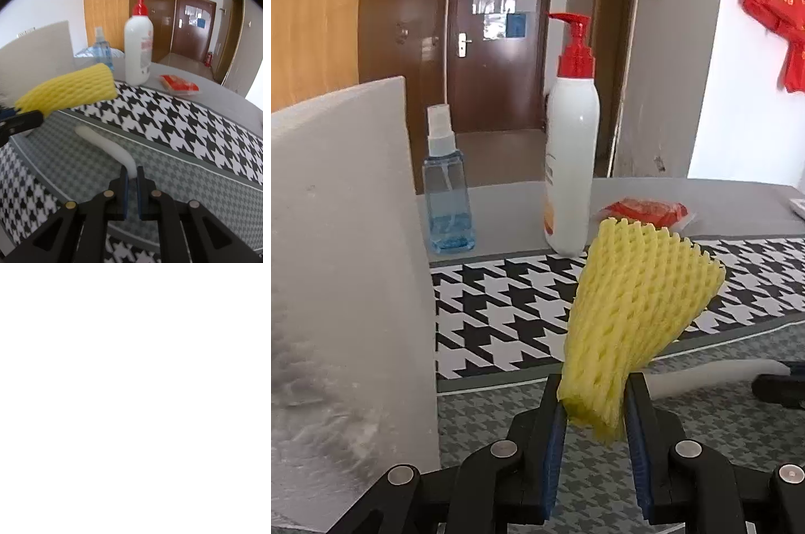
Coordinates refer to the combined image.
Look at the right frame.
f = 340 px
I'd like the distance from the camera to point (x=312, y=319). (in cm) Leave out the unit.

6.0

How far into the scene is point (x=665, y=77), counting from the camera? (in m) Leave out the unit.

1.310

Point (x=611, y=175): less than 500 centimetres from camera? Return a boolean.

True

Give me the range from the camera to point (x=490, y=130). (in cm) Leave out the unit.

348.4

